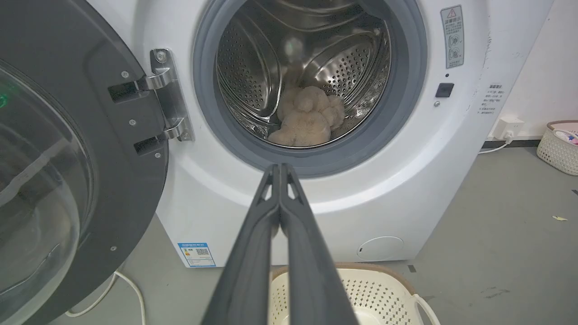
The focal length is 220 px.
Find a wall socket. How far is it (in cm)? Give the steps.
Location: (510, 124)
Opposite edges: (502, 139), (513, 117)
Size in pixels = √((513 - 502)² + (139 - 117)²) = 25 px
Real size ≈ 10.7 cm
Distance from the camera = focal length × real size / size in pixels = 220 × 10.7 / 25 = 94.2 cm
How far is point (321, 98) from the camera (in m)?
0.644
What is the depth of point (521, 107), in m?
0.906
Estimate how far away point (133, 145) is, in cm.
28.2
